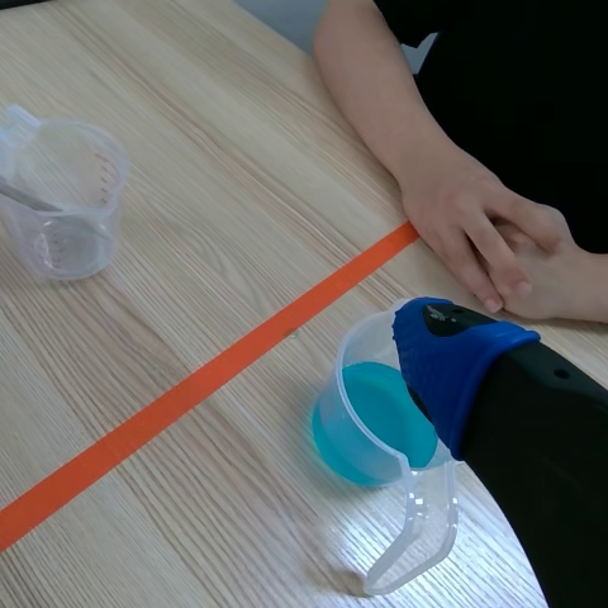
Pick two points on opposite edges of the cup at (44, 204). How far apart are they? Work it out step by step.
True size ≈ 10.8 cm
Endpoints: (34, 271), (57, 120)
Size in the image = √((57 − 34)² + (271 − 120)²) = 153 px
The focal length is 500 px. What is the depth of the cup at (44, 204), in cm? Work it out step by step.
Distance = focal length × true size ÷ size in the image = 500 × 10.8 ÷ 153 = 35.3 cm
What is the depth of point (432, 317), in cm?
10.0
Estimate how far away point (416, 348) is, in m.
0.105
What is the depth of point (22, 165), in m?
0.355
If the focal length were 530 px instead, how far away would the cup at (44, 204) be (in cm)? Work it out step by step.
Distance = focal length × true size ÷ size in the image = 530 × 10.8 ÷ 153 = 37.4 cm
